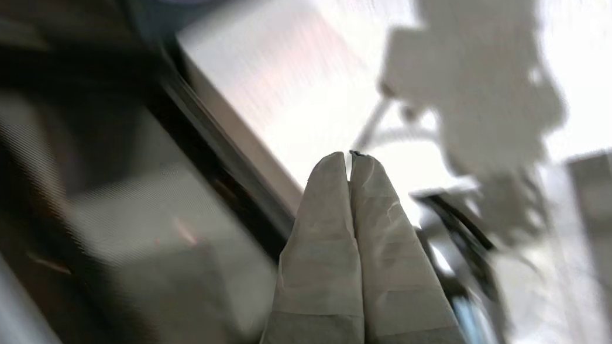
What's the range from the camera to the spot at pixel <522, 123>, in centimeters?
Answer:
I'd say 33.3 cm.
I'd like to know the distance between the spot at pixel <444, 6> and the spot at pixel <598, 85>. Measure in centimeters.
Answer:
The distance is about 14.5 cm.
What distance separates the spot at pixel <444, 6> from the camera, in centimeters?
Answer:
It's about 34.3 cm away.
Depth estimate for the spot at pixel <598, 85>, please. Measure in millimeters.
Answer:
Roughly 307 mm from the viewpoint.
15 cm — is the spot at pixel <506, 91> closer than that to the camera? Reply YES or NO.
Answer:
NO
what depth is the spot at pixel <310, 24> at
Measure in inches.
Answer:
Maybe 15.5 in.
